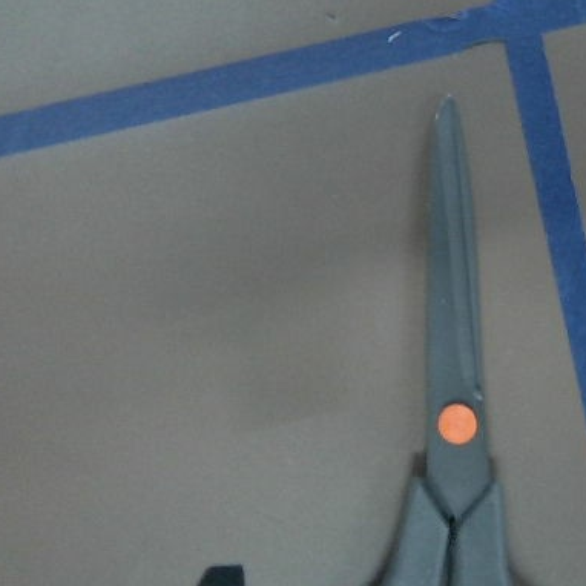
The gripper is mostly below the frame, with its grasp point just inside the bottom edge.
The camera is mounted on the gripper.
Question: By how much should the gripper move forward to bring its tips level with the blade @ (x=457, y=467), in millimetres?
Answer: 26 millimetres

